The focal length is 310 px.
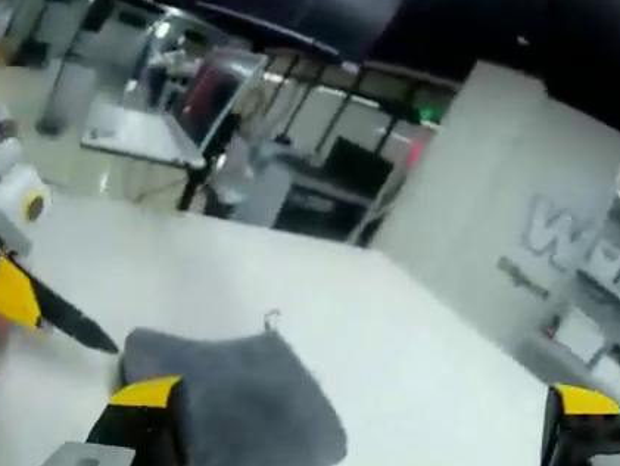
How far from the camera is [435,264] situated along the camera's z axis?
8.255 ft

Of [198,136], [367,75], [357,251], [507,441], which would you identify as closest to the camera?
[507,441]

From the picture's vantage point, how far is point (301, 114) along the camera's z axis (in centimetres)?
494.2

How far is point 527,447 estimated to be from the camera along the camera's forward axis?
38.6 cm

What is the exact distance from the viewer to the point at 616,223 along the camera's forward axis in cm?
154.4

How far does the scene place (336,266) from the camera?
849mm

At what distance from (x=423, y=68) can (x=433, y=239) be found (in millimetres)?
2319

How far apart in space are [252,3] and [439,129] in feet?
8.25

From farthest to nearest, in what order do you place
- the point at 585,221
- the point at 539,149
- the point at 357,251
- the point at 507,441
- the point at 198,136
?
the point at 539,149, the point at 585,221, the point at 357,251, the point at 198,136, the point at 507,441

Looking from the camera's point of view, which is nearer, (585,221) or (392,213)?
(585,221)

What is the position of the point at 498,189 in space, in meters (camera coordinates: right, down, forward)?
(1.621, -0.397, 2.346)

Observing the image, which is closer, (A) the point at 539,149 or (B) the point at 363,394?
(B) the point at 363,394

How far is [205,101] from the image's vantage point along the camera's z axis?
24.85 inches

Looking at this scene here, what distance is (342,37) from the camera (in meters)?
0.52

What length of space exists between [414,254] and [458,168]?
0.86 m

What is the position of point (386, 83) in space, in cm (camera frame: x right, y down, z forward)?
(99.8, -209.0, 389.3)

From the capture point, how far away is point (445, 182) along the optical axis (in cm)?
252.7

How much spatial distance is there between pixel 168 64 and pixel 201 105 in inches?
162.36

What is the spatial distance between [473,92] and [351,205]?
1.60 metres

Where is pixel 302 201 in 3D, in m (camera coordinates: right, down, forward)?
(-0.058, -0.245, 2.421)

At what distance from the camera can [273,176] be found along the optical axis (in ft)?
7.67

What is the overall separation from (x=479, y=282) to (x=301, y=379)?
8.319 ft

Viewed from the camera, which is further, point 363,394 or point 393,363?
point 393,363
